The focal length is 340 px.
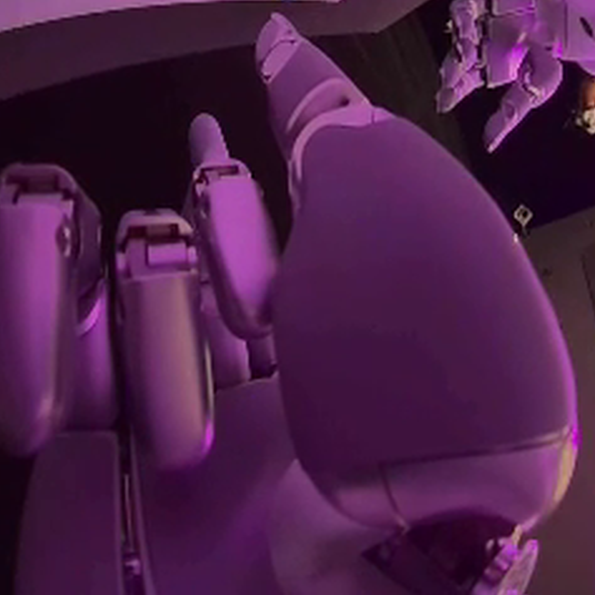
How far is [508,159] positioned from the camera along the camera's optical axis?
95.36 inches

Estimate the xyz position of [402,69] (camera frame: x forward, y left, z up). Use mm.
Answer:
(1624, -598, 990)

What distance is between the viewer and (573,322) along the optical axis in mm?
1717

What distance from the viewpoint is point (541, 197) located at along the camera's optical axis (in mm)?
2445

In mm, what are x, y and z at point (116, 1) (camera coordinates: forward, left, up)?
(142, 106, 127)

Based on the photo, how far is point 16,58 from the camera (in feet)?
0.441

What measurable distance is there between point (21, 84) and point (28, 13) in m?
0.075

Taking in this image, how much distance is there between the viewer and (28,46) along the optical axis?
0.132 m

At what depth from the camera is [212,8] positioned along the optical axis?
0.227 meters

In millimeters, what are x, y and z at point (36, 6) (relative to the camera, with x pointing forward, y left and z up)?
(107, 130, 101)

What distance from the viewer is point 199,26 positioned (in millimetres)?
248

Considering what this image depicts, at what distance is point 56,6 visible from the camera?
11.6 cm

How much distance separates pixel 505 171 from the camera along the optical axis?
8.099ft
